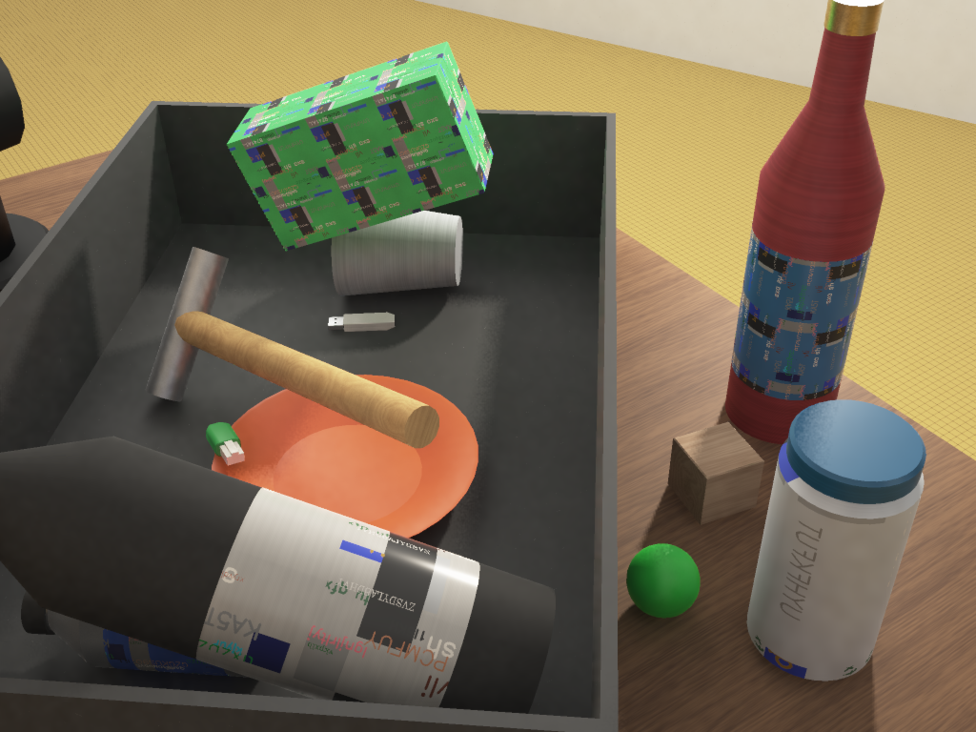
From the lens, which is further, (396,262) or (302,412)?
(396,262)

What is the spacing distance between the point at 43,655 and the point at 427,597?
0.853ft

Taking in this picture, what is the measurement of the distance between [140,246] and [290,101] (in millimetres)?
204

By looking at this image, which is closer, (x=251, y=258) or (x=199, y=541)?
(x=199, y=541)

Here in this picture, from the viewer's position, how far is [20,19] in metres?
3.633

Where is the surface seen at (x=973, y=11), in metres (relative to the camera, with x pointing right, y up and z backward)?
(1.219, 0.889, -2.781)

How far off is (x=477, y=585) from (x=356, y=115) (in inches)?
14.97

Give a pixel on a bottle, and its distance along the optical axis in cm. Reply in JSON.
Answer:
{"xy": [810, 239], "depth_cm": 67.6}

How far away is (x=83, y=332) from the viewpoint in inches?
32.69

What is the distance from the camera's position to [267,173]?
2.658 ft

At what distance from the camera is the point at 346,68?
3274 mm

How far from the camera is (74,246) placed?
81.0cm

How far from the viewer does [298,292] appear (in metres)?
0.930

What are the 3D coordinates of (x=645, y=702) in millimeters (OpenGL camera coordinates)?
(86, -185, -607)

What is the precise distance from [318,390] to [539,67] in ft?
9.052

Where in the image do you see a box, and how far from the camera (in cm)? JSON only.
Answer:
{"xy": [364, 148], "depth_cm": 78.9}

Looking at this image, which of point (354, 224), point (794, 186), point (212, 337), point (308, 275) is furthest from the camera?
point (308, 275)

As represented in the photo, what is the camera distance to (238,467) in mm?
738

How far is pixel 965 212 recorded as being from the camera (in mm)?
2554
